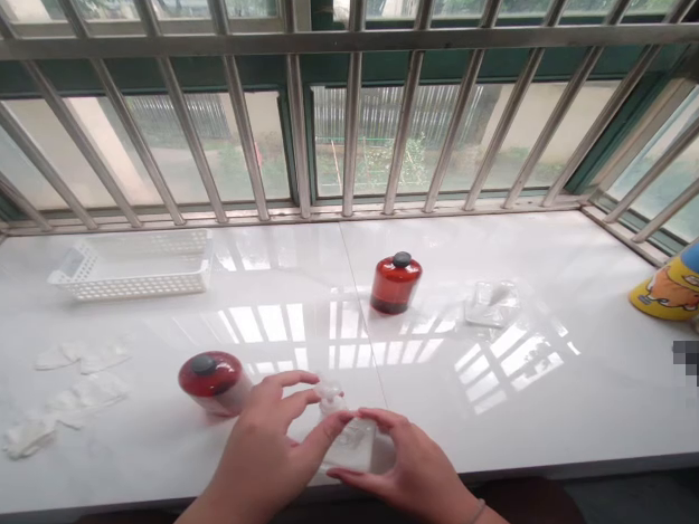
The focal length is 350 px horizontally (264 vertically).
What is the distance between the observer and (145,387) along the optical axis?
0.46 meters

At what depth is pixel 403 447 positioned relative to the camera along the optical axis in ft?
1.11

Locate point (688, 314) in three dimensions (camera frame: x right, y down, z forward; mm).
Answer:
(556, 118, 601)

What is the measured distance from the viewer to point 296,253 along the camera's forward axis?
105.0 cm

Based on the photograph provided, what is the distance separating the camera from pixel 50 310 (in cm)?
58.6

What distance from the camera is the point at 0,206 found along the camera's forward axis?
2.474 feet

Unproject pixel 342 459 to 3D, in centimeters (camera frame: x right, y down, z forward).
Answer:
(-0.8, 28.7, 35.1)

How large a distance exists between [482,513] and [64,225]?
3.373 feet

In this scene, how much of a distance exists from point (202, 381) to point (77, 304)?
1.380 ft

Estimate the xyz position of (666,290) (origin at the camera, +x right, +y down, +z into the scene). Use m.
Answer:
(0.509, 0.065, 0.592)

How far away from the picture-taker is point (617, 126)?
0.82 m

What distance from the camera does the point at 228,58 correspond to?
0.57 m

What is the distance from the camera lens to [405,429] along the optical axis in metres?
0.35

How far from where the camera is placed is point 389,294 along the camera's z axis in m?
0.57
